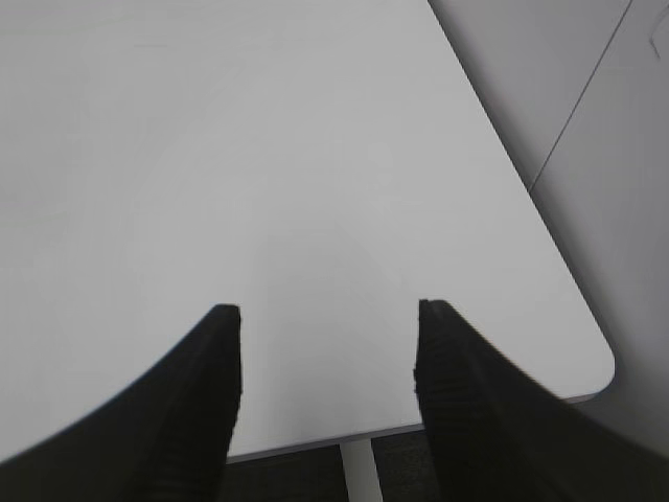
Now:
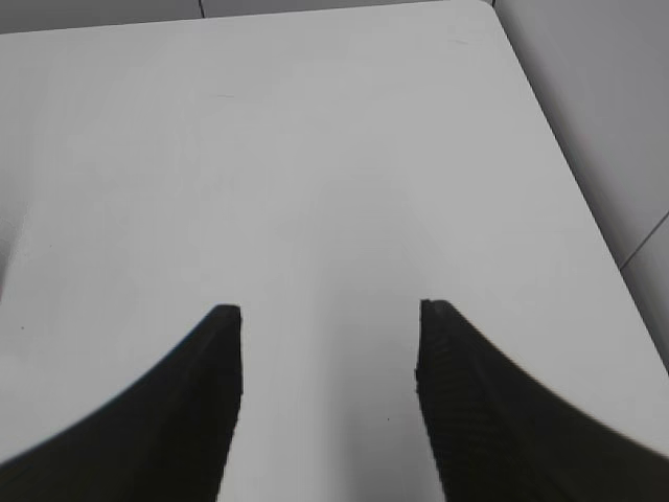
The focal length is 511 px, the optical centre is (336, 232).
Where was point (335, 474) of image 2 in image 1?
[272, 368]
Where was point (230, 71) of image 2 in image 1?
[164, 16]
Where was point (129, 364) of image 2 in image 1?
[59, 279]
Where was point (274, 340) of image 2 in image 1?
[211, 253]
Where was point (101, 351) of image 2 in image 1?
[30, 268]
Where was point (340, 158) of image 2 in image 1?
[275, 93]
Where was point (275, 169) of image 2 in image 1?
[211, 103]
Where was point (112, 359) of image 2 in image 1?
[41, 274]
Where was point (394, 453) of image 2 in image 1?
[330, 347]
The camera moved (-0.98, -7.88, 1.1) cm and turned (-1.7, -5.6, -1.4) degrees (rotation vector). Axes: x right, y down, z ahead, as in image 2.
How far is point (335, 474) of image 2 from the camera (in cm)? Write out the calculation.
In image 1: (272, 368)
Lens distortion: small
Without the rotation = (272, 368) rotated by (1.7, 5.6, 1.4) degrees = (319, 350)
Shift in y = 350 - 474 = -124 px
Pixels from centre = 350 - 232 = 118 px
Depth = (focal length * move down - pixels from centre * move ahead) / shift = (511 * (-7.88) - 118 * 1.1) / (-124) = (-4026.68 - 129.8) / (-124) = -4156.48 / (-124) = 33.5 cm
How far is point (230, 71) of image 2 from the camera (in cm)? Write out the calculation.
In image 1: (164, 16)
Lens distortion: small
Without the rotation = (164, 16) rotated by (1.7, 5.6, 1.4) degrees = (222, 1)
Shift in y = 1 - 71 = -70 px
Pixels from centre = 1 - 232 = -231 px
Depth = (focal length * move down - pixels from centre * move ahead) / shift = (511 * (-7.88) - (-231) * 1.1) / (-70) = (-4026.68 - (-254.1)) / (-70) = -3772.58 / (-70) = 53.9 cm
